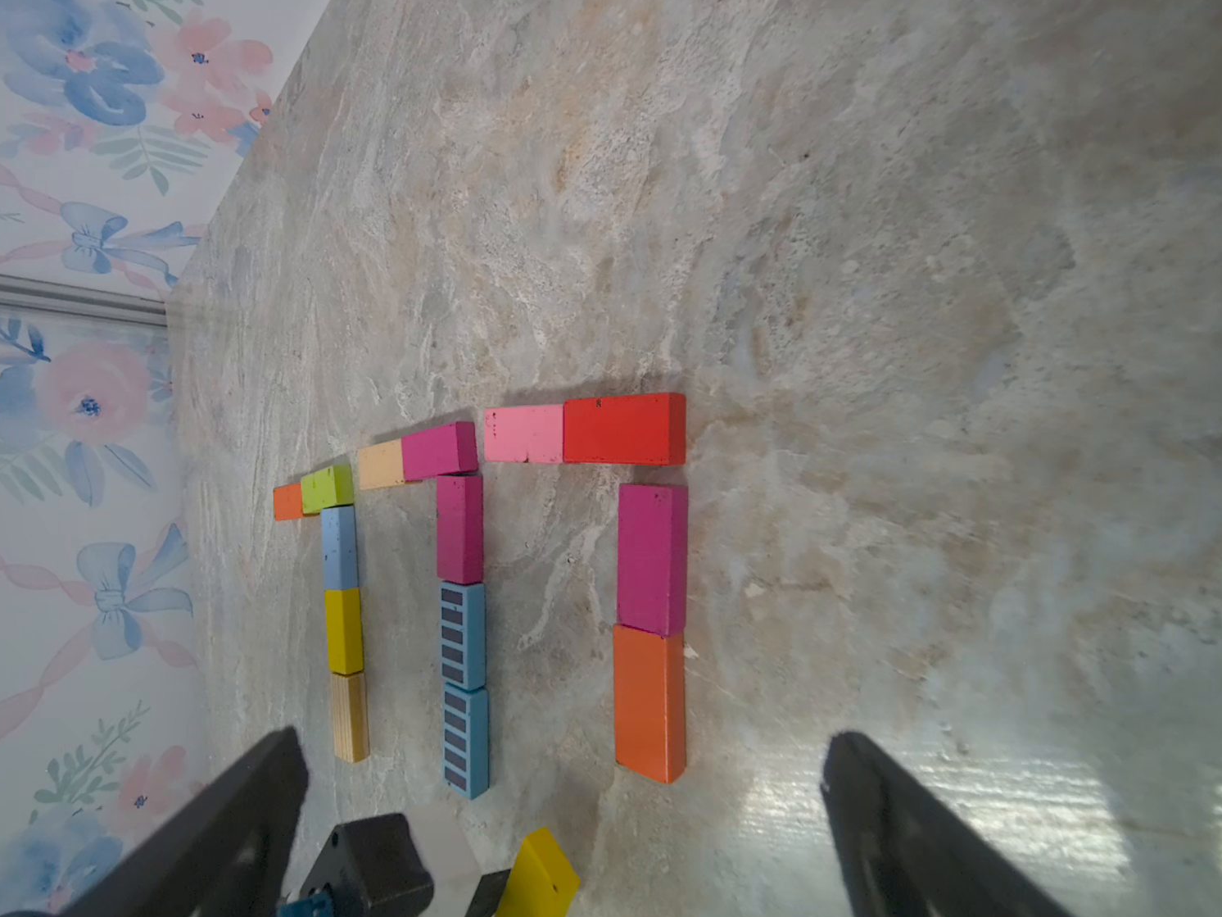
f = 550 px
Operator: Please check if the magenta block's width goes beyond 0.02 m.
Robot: yes
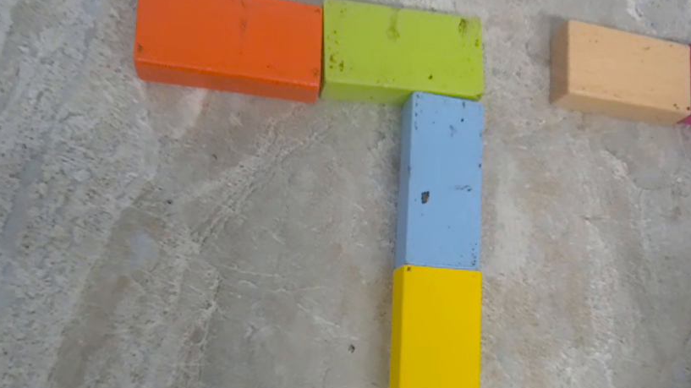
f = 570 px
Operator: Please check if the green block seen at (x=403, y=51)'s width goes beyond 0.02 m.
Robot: yes
